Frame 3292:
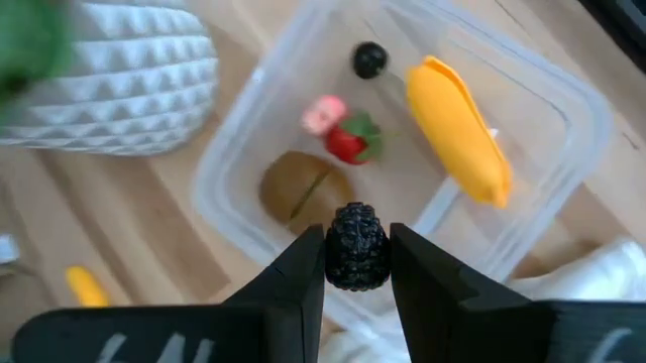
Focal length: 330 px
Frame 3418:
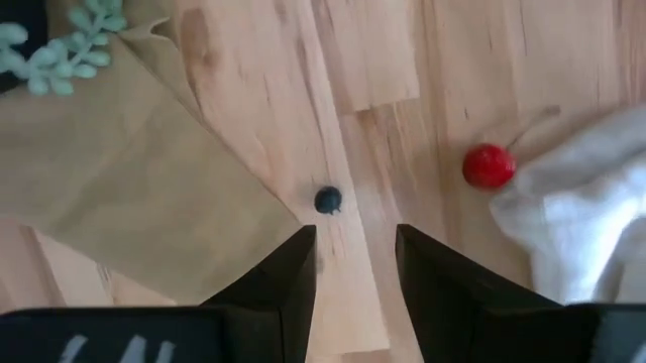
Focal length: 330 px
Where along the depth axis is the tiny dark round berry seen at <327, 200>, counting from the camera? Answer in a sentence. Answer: The distance between the lens and the tiny dark round berry seen at <327, 200> is 174 millimeters.
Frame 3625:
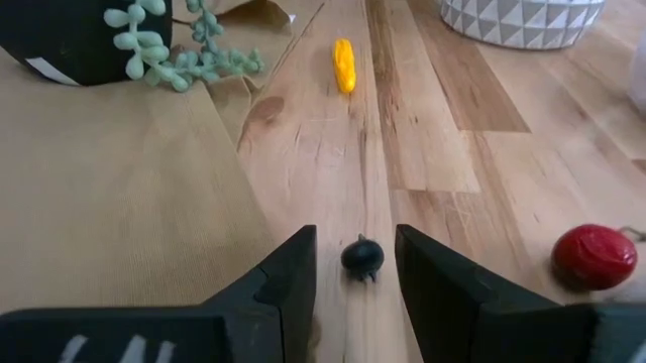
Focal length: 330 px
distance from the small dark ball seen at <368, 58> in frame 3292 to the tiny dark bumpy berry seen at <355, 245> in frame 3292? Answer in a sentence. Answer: A string stretched from the small dark ball seen at <368, 58> in frame 3292 to the tiny dark bumpy berry seen at <355, 245> in frame 3292 would measure 156 millimeters.
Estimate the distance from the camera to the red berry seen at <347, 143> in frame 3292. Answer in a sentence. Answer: The red berry seen at <347, 143> in frame 3292 is at a depth of 209 millimeters.
